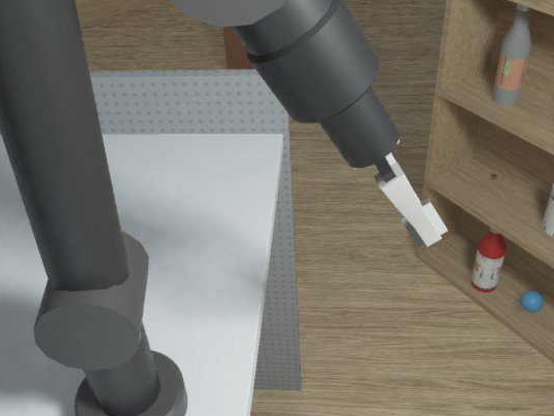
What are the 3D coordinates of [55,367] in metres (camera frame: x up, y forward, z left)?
(-0.181, 0.708, 0.253)

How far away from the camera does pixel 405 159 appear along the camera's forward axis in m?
2.26

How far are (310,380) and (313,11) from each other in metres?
1.30

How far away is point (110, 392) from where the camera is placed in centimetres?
58.4

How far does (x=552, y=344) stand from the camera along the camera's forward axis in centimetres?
157.8

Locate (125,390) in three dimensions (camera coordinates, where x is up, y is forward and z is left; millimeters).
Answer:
(-172, 585, 143)

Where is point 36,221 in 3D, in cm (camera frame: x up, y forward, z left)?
(-1.0, 45.8, 17.6)

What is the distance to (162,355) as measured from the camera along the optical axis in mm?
669

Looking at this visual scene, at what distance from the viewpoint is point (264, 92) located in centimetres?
101.4

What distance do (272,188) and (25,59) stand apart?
0.59m

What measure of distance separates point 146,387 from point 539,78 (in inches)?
48.34

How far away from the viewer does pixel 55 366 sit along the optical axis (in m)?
0.71

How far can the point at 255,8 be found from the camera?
0.36m

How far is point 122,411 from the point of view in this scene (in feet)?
1.98

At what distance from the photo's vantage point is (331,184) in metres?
2.17
